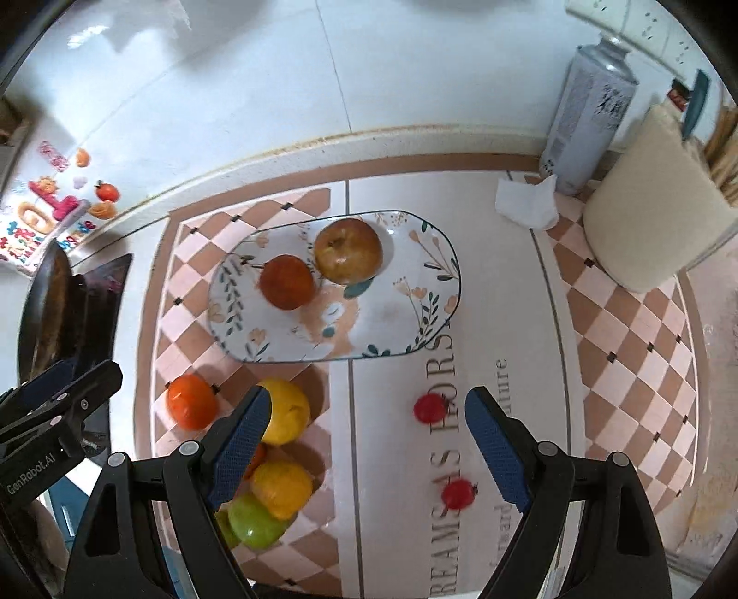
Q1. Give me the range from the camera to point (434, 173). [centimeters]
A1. Estimated at 34.1 centimeters.

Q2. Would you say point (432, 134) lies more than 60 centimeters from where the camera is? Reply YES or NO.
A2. NO

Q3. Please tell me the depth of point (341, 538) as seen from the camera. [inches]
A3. It's roughly 8.8 inches from the lens.

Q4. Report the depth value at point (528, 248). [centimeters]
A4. Approximately 29.0 centimeters.

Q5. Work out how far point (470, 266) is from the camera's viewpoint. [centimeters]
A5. About 29.4 centimeters.

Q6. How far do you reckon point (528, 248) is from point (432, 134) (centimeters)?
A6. Close to 19.3 centimeters.

